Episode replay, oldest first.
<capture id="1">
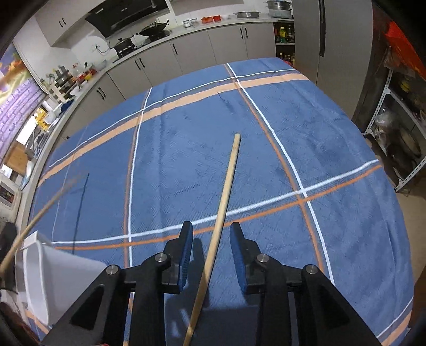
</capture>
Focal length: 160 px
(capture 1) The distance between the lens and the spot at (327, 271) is 0.098 m.
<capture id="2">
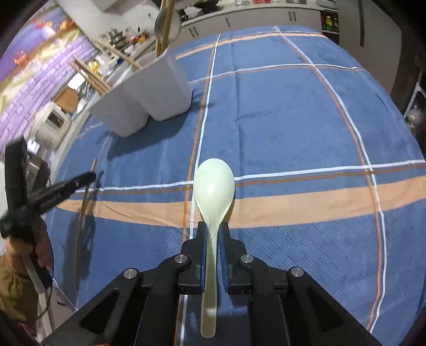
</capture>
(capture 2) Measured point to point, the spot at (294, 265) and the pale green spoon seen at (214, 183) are 0.094 m apart.
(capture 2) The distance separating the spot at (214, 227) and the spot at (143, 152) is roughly 0.153 m.
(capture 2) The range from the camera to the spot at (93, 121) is 0.389 m.
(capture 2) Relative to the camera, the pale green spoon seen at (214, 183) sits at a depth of 0.137 m.
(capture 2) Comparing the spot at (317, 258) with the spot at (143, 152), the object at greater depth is the spot at (143, 152).
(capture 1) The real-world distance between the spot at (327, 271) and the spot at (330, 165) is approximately 0.107 m.
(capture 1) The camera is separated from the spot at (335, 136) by 0.153 m.
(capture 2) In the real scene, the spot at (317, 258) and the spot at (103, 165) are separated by 0.325 m, point to point.
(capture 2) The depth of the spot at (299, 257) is 0.102 m.
